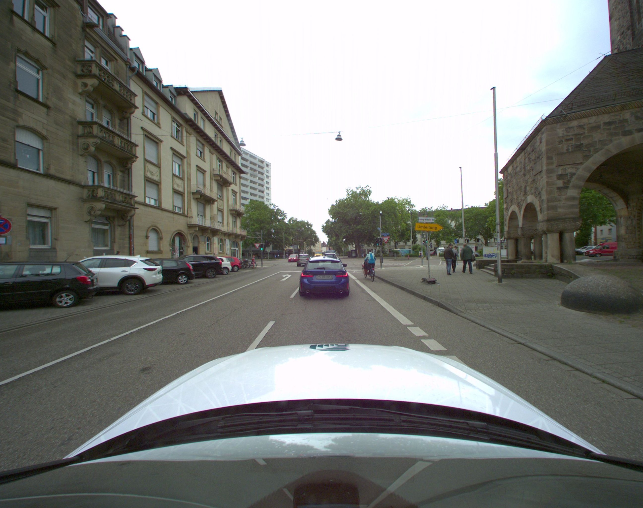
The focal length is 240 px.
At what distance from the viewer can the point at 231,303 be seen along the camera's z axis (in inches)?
312

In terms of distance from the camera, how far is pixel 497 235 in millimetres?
9664

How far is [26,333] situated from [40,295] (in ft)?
10.0

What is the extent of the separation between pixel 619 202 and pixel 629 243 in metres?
2.41

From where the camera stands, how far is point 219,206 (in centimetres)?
3266

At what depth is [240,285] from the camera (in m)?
12.8

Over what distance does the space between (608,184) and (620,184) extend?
561mm

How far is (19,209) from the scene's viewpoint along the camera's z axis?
11.2 meters

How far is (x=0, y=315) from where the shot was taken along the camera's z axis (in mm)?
6864

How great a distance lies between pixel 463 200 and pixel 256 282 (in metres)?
16.5

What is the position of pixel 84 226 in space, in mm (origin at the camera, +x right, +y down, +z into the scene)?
(-14340, -1557, 14305)

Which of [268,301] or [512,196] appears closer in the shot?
[268,301]

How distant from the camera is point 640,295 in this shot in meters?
5.50

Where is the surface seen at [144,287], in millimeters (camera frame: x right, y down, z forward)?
(-7908, 1508, 10479)

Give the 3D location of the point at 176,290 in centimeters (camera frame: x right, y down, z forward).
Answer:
(-755, 189, 1211)

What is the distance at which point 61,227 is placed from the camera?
13.0 metres

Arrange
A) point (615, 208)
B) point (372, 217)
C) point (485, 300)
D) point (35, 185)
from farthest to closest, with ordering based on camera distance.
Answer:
point (372, 217), point (615, 208), point (35, 185), point (485, 300)

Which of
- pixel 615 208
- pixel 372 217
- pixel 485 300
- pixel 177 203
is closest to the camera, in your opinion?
pixel 485 300

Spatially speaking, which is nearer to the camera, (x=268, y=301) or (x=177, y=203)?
(x=268, y=301)

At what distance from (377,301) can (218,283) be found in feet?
35.9

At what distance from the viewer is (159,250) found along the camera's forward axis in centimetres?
2063

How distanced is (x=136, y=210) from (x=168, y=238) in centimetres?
401

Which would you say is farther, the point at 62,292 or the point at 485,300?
the point at 62,292
